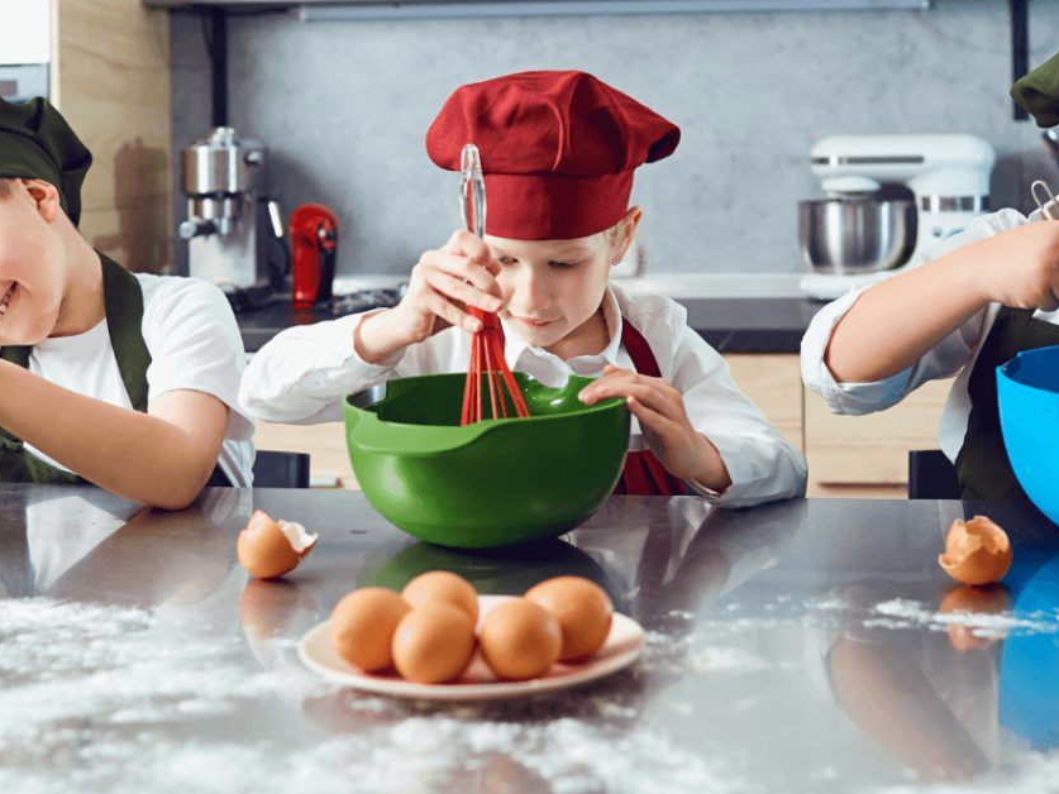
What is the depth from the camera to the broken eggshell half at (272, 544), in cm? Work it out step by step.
Edge pixels: (292, 521), (255, 577)
Physical size across the view ≈ 4.5 cm
Size in the image = √((292 − 255)² + (577 − 521)²) = 67 px
Focal length ≈ 1310 px
Distance = focal length × physical size ÷ size in the image = 1310 × 4.5 ÷ 67 = 88.0 cm
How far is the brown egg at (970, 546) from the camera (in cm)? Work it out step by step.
Edge pixels: (938, 556), (1011, 556)
Physical size across the view ≈ 4.7 cm
Size in the image = 1011 − 938 = 73 px
Distance = focal length × physical size ÷ size in the image = 1310 × 4.7 ÷ 73 = 84.3 cm
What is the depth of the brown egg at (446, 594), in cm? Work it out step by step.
Edge pixels: (401, 591), (479, 611)
Physical size across the view ≈ 4.2 cm
Size in the image = √((479 − 401)² + (611 − 591)²) = 81 px
Distance = focal length × physical size ÷ size in the image = 1310 × 4.2 ÷ 81 = 67.9 cm
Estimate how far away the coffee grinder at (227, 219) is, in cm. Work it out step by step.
Edge pixels: (216, 128), (262, 304)
Physical size across the view ≈ 38.5 cm
Size in the image = √((262 − 216)² + (304 − 128)²) = 182 px
Distance = focal length × physical size ÷ size in the image = 1310 × 38.5 ÷ 182 = 277.1 cm
